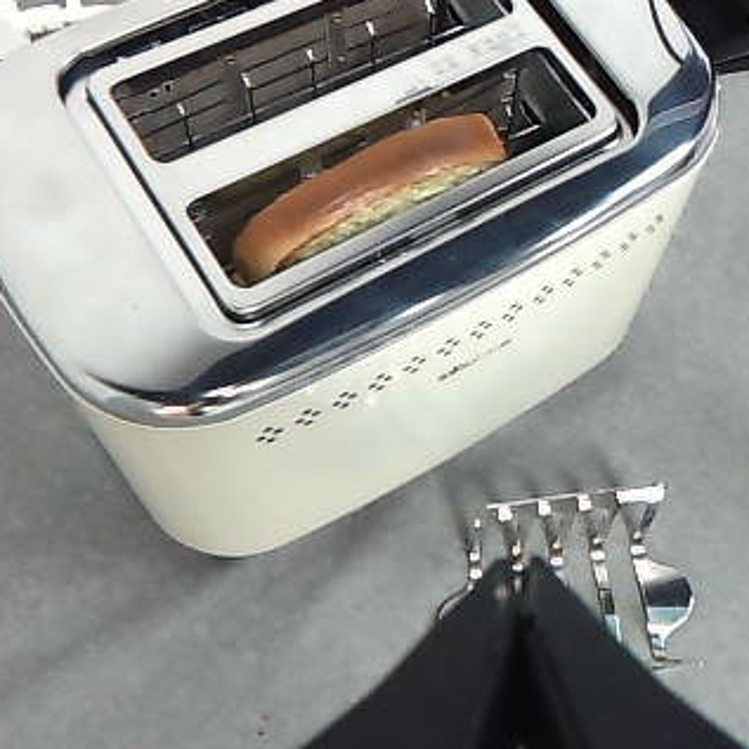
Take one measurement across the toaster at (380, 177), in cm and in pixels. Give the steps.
Actual span ≈ 24.5 cm
Endpoints: (40, 357), (680, 20)
Span in pixels = √((680 − 40)² + (357 − 20)²) = 723 px
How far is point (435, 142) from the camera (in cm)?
35.6
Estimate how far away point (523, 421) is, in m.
0.518
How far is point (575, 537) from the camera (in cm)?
49.6
